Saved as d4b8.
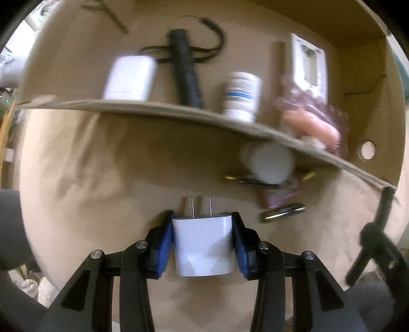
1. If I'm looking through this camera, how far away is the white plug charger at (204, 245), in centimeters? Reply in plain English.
Roughly 9.4 cm.
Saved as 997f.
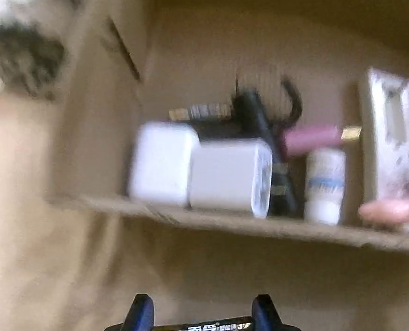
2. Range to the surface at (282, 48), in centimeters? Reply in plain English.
20.8 cm.
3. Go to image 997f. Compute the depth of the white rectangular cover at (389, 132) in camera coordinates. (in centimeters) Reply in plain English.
I'd say 18.0 cm.
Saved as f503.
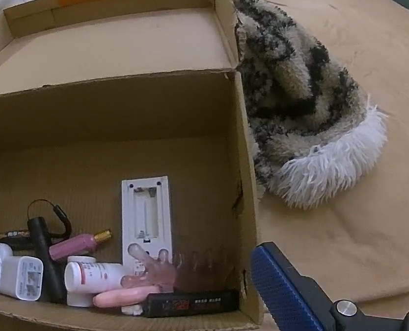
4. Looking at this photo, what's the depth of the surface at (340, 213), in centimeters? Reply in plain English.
It's 30.4 cm away.
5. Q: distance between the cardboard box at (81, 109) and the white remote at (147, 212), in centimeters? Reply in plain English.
Around 11.1 cm.
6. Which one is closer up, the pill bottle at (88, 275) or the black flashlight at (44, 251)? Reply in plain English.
The pill bottle is closer.
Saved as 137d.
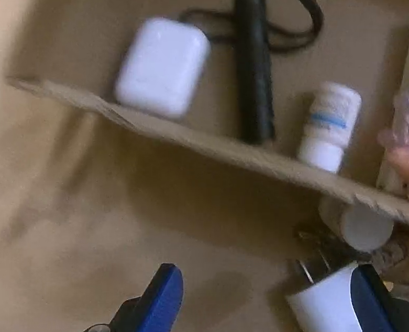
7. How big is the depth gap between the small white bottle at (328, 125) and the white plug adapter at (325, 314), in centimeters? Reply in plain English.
Roughly 2.4 cm farther from the camera.
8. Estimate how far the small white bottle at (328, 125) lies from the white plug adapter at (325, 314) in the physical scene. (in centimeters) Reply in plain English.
roughly 9.7 cm
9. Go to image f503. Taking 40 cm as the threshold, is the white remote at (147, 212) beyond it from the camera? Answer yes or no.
No
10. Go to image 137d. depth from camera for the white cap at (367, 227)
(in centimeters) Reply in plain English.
Around 13.0 cm.
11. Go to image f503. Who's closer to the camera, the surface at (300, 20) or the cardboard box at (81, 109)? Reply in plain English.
the cardboard box at (81, 109)
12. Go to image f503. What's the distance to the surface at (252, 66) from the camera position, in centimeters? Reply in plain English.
I'd say 31.9 cm.
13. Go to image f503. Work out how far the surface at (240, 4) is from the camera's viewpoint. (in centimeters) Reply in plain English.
Approximately 32.4 cm.
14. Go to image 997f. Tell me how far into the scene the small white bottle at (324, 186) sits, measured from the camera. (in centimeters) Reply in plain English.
About 16.9 cm.
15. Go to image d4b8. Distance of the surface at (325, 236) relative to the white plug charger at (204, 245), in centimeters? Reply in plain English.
Estimated: 13.0 cm.
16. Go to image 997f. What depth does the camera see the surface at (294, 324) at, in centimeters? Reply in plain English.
About 14.3 cm.
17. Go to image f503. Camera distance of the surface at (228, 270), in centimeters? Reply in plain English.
I'd estimate 25.6 cm.
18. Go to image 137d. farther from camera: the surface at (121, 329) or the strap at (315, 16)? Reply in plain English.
That's the strap at (315, 16).
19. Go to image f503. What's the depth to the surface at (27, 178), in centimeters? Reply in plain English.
I'd estimate 29.5 cm.
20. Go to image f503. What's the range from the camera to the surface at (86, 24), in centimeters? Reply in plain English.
Estimated at 32.5 cm.
